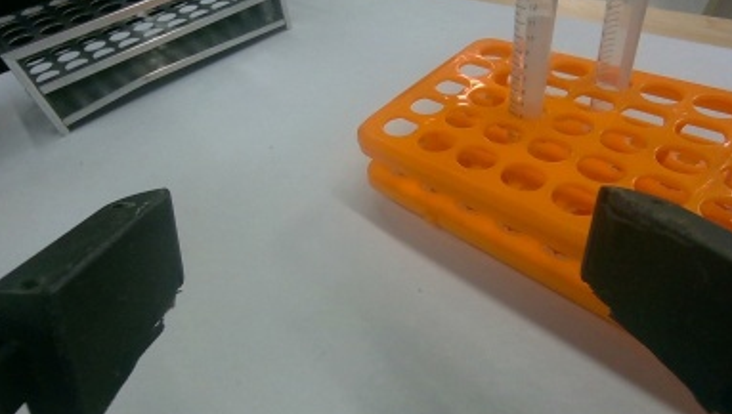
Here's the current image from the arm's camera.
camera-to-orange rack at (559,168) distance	17.7cm
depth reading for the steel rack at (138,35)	35.5cm
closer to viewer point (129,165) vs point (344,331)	Point (344,331)
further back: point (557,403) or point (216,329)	Point (216,329)
